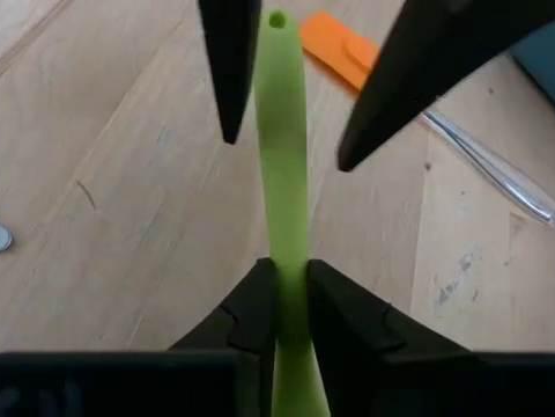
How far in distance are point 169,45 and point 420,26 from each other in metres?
0.131

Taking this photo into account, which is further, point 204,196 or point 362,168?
point 362,168

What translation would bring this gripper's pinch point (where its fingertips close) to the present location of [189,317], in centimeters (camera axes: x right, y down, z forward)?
(-3.3, 1.7, 1.3)

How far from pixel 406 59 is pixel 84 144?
11.7 centimetres

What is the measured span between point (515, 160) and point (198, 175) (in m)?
0.170

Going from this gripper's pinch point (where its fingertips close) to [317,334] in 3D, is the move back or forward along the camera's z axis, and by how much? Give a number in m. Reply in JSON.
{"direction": "back", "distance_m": 0.018}

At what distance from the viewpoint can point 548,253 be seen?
0.600 feet

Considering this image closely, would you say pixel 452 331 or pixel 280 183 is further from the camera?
pixel 452 331

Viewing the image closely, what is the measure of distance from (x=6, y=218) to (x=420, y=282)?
0.511 feet

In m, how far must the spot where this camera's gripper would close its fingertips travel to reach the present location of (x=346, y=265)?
0.046

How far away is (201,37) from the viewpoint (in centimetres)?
18.6

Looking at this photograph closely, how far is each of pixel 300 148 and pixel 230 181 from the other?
1.93 inches

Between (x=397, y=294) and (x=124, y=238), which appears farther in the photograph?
(x=397, y=294)

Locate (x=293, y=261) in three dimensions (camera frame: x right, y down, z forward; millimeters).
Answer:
(4, 14, 102)

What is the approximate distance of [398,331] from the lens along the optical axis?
0.065 meters

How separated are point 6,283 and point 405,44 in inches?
5.21

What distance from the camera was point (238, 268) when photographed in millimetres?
135

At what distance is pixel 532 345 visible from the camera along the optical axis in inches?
6.15

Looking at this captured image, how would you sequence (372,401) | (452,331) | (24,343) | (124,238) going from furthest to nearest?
(452,331)
(124,238)
(24,343)
(372,401)

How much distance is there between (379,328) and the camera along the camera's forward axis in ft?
0.218

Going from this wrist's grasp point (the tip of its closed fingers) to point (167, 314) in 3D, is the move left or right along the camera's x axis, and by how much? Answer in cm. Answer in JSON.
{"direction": "left", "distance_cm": 4.0}

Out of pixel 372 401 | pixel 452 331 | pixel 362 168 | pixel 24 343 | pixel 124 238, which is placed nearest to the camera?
pixel 372 401

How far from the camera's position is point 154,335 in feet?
0.383

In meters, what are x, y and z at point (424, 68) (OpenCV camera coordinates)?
(0.032, -0.031, 0.084)

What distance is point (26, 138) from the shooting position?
0.441ft

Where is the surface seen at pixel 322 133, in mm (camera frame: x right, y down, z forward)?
(20, -35, 177)

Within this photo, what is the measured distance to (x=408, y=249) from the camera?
6.34 inches
